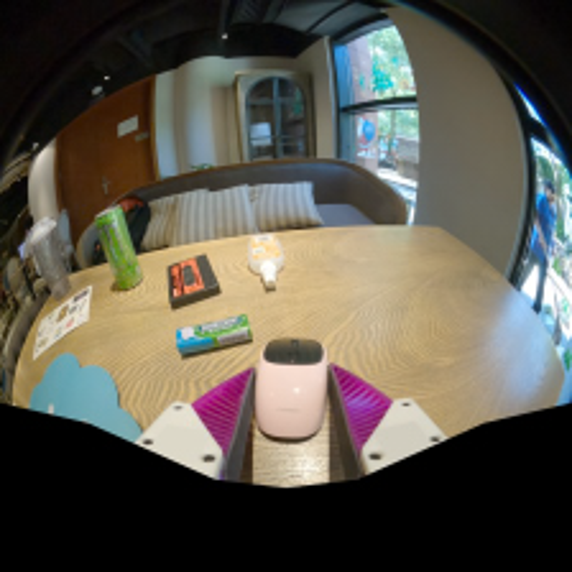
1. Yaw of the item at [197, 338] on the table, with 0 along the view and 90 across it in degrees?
about 74°
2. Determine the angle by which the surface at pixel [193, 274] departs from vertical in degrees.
about 88°
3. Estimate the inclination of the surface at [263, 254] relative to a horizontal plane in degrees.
about 2°
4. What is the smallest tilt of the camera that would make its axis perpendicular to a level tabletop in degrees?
about 55°
